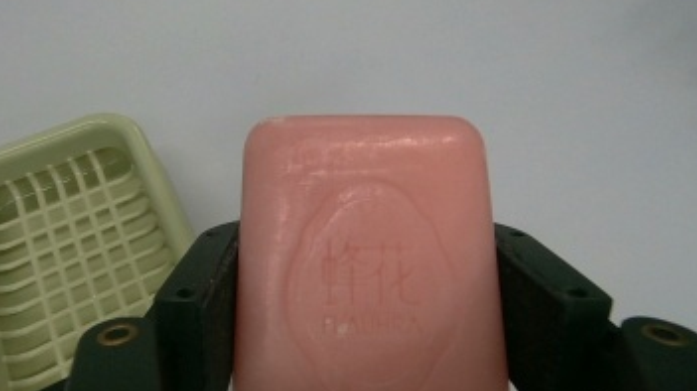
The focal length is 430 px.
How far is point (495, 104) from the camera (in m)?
0.237
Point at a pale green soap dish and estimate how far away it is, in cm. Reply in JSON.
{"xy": [64, 235], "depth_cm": 17.9}
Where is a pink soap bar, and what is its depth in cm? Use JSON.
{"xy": [370, 382], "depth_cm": 7.1}
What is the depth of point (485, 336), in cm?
7.5
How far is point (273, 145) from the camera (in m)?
0.080
